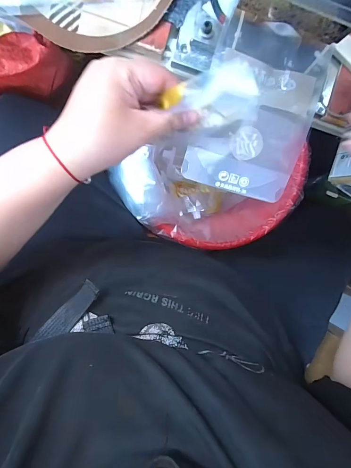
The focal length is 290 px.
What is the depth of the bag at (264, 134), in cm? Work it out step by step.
Edges: (324, 49), (273, 203)
True span ≈ 17.1 cm
Span in the image = √((324 - 273)² + (203 - 49)²) = 162 px
Distance = focal length · true span / span in the image = 290 · 17.1 / 162 = 30.6 cm
